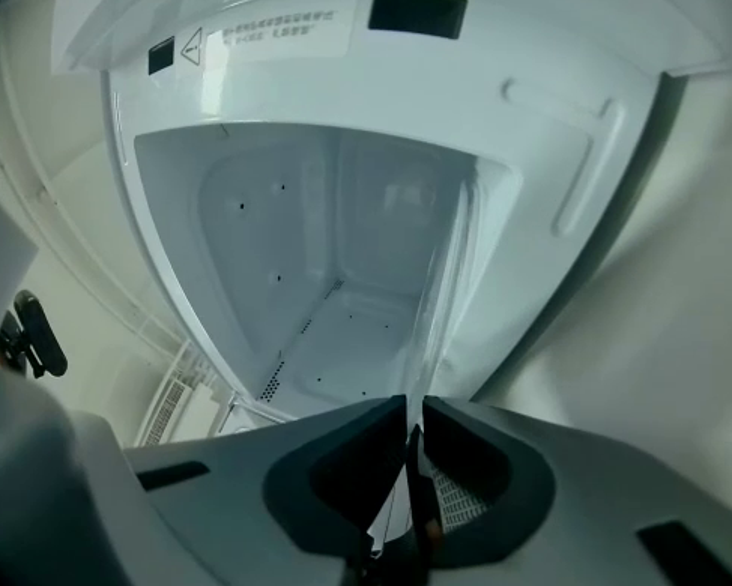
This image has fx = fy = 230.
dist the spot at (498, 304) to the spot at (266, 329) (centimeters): 26.6
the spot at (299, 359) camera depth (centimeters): 31.7
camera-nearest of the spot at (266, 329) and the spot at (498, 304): spot at (498, 304)
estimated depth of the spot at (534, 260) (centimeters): 5.9
